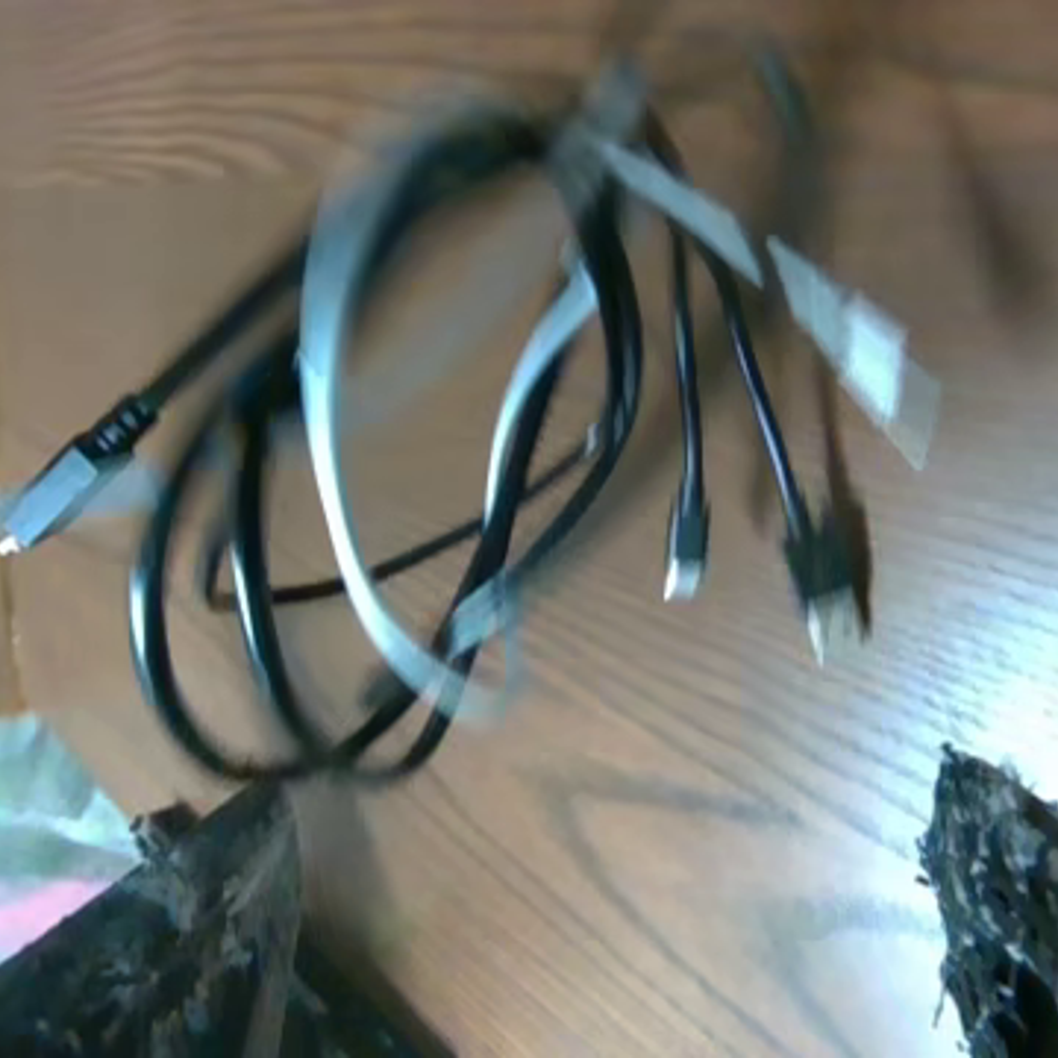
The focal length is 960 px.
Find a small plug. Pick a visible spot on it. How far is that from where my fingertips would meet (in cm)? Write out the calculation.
Where the fingertips would meet: pixel (588, 875), depth ≈ 9.5 cm
Small plug: pixel (818, 556), depth ≈ 25.3 cm
Forward = object depth - fingertip depth = 25.3 - 9.5 = 15.8 cm
Right of the fingertips ≈ 6.1 cm
Down from the fingertips ≈ -2.6 cm
Straight-line distance = sqrt(forward^2 + right^2 + down^2) = sqrt(15.8^2 + 6.1^2 + (-2.6)^2) = 17.1 cm
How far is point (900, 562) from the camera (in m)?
0.237
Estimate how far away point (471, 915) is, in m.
0.393
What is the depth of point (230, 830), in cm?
8.3
